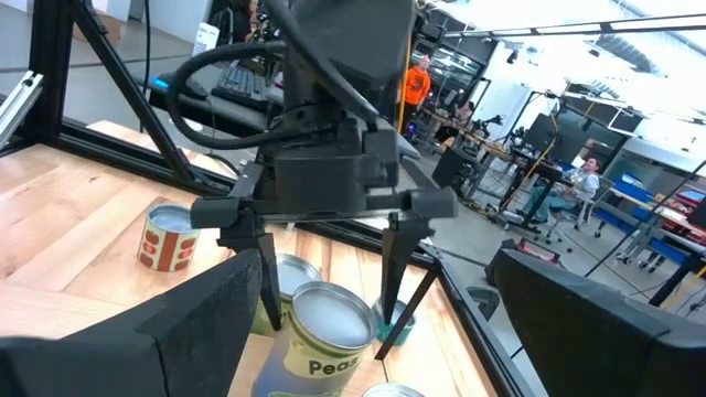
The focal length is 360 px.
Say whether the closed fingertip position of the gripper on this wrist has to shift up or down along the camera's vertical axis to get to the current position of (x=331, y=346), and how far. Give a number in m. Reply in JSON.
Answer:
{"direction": "down", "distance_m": 0.080}

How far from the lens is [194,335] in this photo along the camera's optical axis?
0.069 meters

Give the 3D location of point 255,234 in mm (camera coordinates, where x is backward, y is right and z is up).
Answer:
(-250, -66, -24)

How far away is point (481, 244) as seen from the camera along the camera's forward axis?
11.590ft

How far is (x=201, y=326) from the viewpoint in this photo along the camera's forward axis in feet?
0.234

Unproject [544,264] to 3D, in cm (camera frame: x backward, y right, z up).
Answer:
(-9.1, 4.9, -1.6)

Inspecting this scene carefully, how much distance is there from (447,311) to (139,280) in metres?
0.467

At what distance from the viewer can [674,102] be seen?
4.161 meters

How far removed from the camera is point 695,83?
4026mm

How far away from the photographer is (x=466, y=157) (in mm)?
4588

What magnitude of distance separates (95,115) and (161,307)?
323.3 centimetres

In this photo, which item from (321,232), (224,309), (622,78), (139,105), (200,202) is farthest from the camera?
(622,78)

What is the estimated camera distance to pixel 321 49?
7.32 inches

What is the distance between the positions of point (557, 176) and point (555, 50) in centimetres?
172.9

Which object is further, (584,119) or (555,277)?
(584,119)

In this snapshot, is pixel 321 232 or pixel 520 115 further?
pixel 520 115

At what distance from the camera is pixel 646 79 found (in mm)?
4227

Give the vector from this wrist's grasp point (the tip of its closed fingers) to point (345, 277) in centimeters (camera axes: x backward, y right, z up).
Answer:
(-46.8, -1.8, -10.5)

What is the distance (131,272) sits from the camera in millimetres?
400

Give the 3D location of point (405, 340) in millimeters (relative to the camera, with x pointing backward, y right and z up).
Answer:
(-491, 76, -192)

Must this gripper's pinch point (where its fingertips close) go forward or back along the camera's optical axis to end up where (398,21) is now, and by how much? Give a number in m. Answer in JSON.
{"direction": "forward", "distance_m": 0.087}

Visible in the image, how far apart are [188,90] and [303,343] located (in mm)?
822

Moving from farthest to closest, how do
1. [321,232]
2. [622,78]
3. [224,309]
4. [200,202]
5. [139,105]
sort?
[622,78] > [321,232] > [139,105] > [200,202] > [224,309]

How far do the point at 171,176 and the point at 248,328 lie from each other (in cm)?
57.5

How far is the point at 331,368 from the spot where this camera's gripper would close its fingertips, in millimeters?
169

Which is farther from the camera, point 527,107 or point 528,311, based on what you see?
point 527,107

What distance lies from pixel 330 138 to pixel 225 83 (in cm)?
94.5
